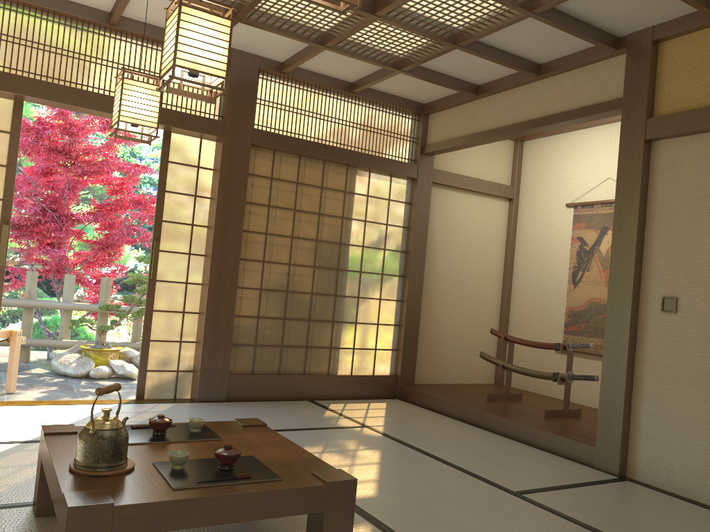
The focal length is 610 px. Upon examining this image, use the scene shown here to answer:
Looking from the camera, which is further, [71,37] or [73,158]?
[73,158]

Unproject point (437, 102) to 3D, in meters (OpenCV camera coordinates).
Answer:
(0.82, -1.62, 6.06)

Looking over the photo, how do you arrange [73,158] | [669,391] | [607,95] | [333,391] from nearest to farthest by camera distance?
[669,391] < [607,95] < [333,391] < [73,158]

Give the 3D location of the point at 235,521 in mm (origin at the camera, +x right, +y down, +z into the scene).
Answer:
(-403, 860, 2070)

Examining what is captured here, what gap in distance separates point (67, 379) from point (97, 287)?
2133 millimetres

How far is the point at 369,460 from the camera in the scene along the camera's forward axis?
383 cm

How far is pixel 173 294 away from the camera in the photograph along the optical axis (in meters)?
5.19

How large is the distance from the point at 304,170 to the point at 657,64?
297cm

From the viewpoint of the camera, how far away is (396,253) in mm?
6219

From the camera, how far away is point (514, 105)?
5.25 m

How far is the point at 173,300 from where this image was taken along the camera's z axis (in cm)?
519

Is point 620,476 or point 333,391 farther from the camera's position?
point 333,391

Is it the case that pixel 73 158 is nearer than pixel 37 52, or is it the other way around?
pixel 37 52

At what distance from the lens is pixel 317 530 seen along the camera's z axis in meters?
2.27

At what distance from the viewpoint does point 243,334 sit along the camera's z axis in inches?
212

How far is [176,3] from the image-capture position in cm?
248

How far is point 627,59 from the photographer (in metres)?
4.25

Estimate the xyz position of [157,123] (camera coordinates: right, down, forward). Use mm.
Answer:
(-1123, -808, 3488)

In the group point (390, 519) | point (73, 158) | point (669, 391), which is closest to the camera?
point (390, 519)

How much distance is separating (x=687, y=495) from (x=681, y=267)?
1385mm

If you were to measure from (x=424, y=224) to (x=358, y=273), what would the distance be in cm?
89

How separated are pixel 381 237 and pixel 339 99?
4.57 feet

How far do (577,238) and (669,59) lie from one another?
2403 millimetres
